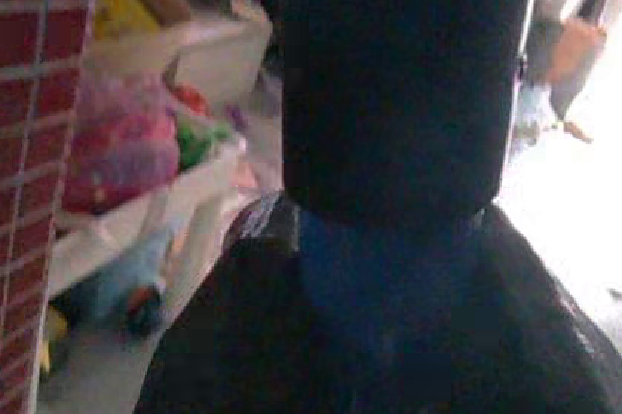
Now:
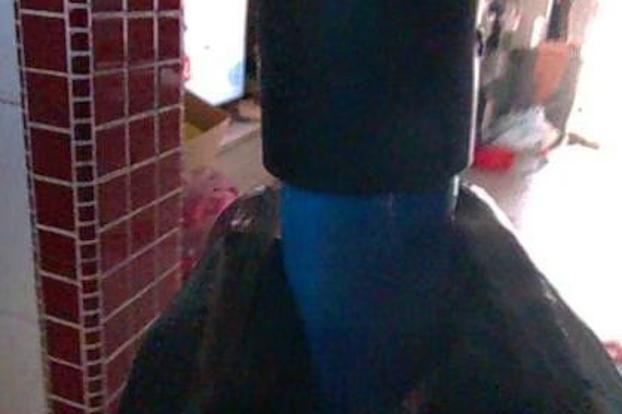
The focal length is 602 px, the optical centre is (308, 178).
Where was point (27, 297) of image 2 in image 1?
out of view
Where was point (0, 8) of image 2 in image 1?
out of view
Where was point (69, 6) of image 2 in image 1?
out of view
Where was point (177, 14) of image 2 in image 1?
out of view
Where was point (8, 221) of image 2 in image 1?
out of view
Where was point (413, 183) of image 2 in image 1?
on the gripper
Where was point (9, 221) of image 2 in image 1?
out of view
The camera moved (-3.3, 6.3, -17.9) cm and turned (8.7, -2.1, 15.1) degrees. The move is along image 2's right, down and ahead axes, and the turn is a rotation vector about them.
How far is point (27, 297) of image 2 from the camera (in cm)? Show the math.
Match in image 1: out of view, so can't triangulate
Depth ≈ 61.0 cm
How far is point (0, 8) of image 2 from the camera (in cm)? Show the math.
Match in image 1: out of view, so can't triangulate
Depth ≈ 51.1 cm
